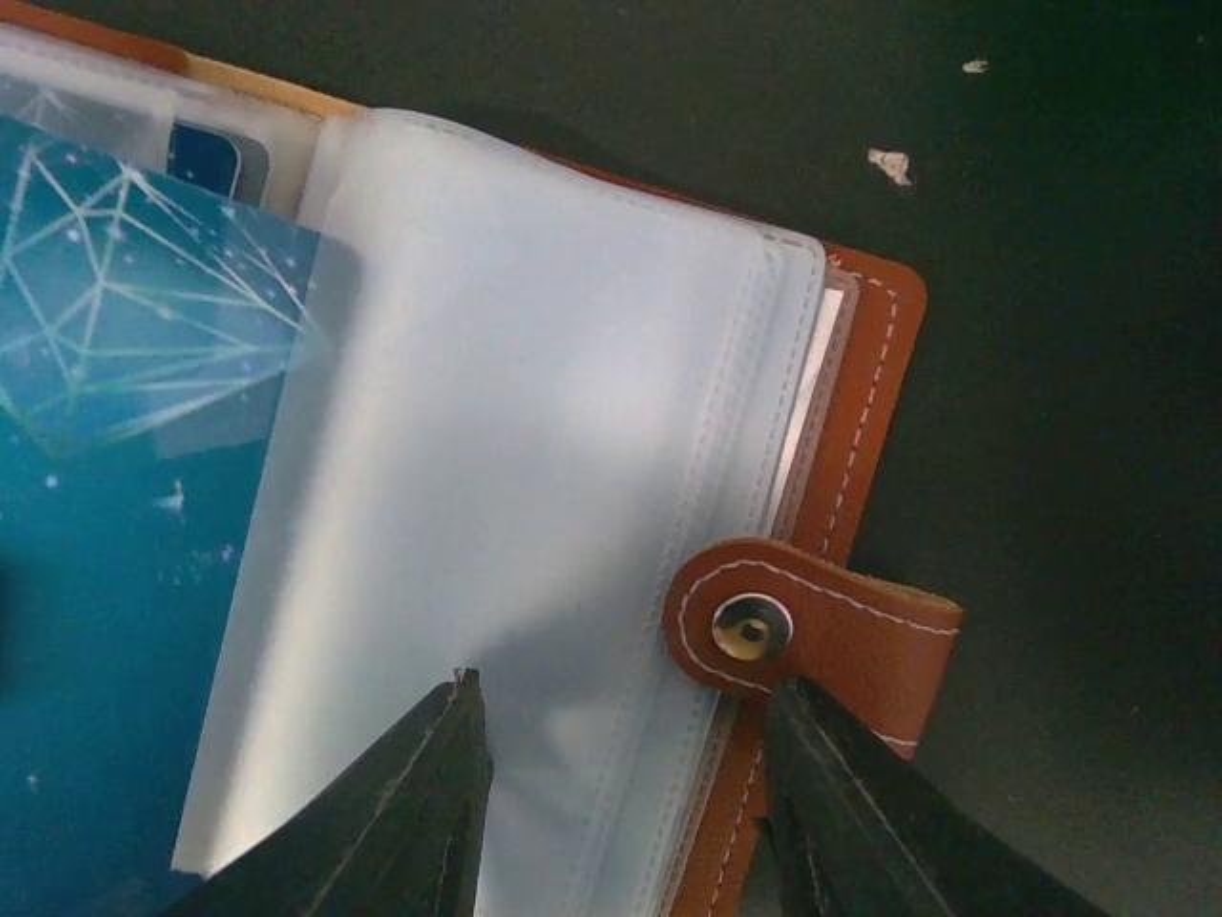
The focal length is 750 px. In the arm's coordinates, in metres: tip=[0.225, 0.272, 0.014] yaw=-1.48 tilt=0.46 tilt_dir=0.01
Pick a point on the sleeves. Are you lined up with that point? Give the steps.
Sleeves: at (518, 497)
Where the gripper would land: (624, 720)
Gap right in the image: about -0.013 m
Gap up in the image: about 0.029 m
Image right, in the arm's axes = (cos(yaw), sin(yaw)) = (cos(-1.48), sin(-1.48)) = (0.091, -0.996)
Image up, in the arm's axes = (-sin(yaw), cos(yaw)) = (0.996, 0.091)
Move = gap right * image right + gap up * image up = -0.013 * (0.091, -0.996) + 0.029 * (0.996, 0.091) = (0.028, 0.016) m
Target = tip + move = (0.225, 0.272) + (0.028, 0.016) = (0.253, 0.288) m
Length of the move = sqrt(0.028^2 + 0.016^2) = 0.032 m
Lined up (within 0.02 m)? 0.032 >= 0.02, so no
